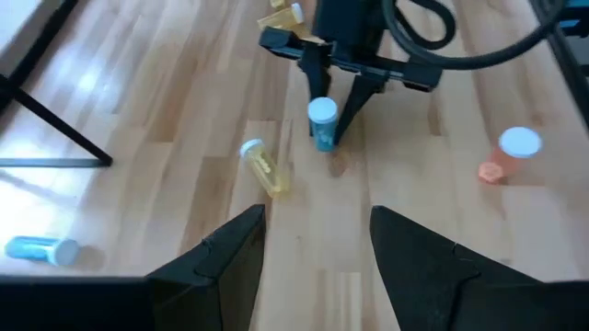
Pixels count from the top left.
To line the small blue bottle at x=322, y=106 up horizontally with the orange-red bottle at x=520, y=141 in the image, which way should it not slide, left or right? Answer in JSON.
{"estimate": "left"}
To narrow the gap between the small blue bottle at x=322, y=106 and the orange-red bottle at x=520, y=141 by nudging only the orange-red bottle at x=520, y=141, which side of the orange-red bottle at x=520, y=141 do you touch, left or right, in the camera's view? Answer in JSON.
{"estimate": "right"}
